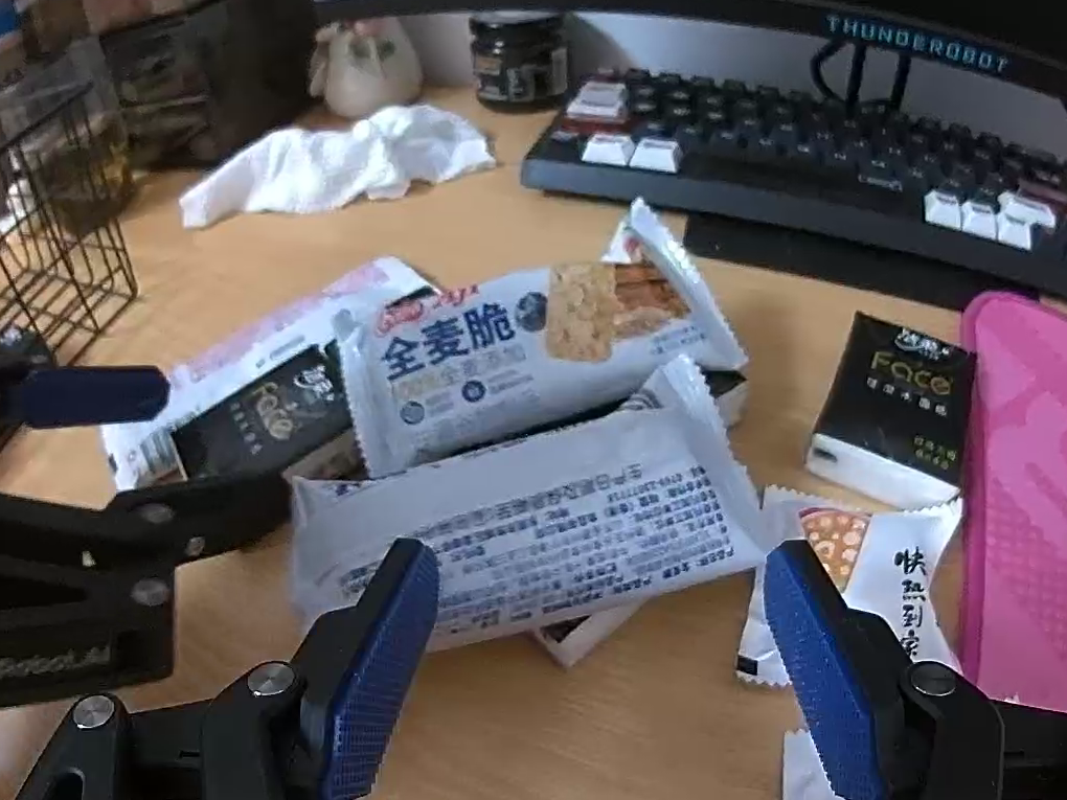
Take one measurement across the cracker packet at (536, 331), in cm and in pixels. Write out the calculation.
Actual size: about 10.8 cm
Opposite edges: (344, 387), (705, 282)
Size in pixels = sqrt((705 - 344)^2 + (387 - 282)^2) = 376 px
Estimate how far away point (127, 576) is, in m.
0.091
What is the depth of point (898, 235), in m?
0.256
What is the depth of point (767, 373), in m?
0.220
